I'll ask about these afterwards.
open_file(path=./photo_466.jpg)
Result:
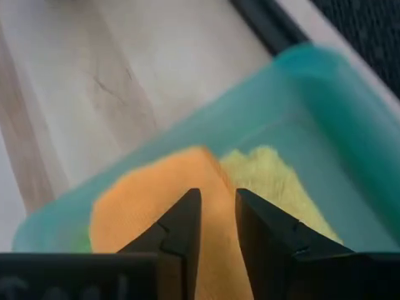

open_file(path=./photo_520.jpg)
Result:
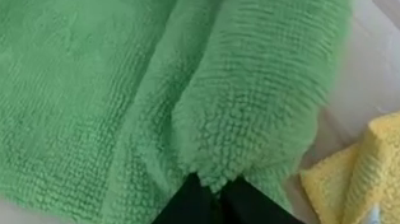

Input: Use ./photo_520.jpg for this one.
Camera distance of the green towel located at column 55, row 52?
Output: 15.2 centimeters, roughly.
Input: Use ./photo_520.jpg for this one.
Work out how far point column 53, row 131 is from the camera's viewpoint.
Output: 14.0 centimeters, roughly.
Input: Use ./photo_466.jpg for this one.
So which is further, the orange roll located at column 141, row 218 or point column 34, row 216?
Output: Point column 34, row 216 sits farther back.
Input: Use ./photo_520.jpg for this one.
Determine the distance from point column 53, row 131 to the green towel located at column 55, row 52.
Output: Roughly 3.1 centimeters in a straight line.
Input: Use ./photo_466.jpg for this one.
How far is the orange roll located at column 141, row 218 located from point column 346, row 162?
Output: Just about 13.5 centimeters.
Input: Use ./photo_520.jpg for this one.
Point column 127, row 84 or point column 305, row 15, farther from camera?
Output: Point column 127, row 84.
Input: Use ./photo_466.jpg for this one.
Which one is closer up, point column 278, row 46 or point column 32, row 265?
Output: Point column 32, row 265, by the look of it.
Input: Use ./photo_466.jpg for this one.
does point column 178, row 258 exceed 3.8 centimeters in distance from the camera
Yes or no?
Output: yes
